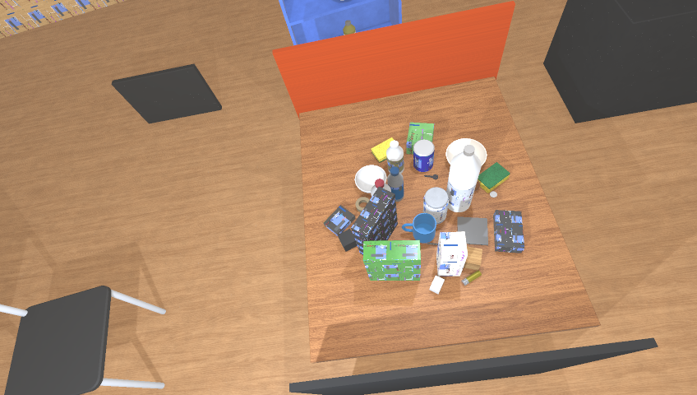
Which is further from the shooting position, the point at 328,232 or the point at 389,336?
the point at 328,232

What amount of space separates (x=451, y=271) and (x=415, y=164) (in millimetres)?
422

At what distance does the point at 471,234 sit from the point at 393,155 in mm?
378

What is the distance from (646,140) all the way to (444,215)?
5.580 ft

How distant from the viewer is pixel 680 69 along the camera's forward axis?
1.924m

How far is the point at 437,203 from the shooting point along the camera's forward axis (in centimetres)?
116.3

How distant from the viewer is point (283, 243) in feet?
7.057

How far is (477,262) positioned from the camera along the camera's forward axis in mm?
1131

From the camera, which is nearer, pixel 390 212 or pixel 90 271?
pixel 390 212

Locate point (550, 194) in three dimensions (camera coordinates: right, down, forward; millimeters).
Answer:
(1124, -16, 2042)

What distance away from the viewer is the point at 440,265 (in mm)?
1086

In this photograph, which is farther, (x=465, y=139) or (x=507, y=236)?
(x=465, y=139)

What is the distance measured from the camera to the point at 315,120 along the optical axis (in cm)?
158.5

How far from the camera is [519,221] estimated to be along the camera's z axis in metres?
1.181

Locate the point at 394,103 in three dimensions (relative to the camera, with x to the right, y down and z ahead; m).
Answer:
(0.194, -0.401, 1.563)

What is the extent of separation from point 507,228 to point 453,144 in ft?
1.236

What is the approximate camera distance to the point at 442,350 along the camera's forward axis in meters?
1.748
